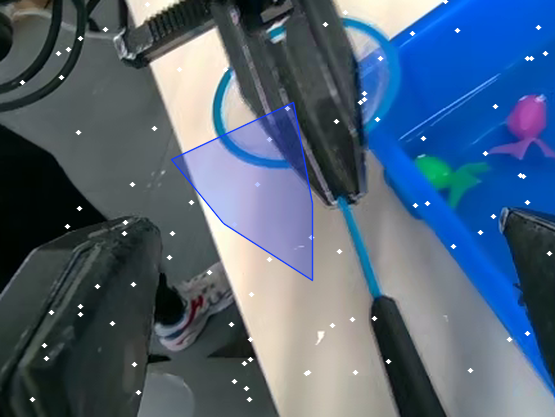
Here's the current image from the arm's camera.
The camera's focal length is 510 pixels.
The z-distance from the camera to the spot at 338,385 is 263 mm.
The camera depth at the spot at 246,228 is 354 mm.
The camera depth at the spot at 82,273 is 70 mm.
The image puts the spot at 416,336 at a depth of 251 mm.
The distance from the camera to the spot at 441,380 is 236 mm.
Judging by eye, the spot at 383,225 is 286 mm from the camera.
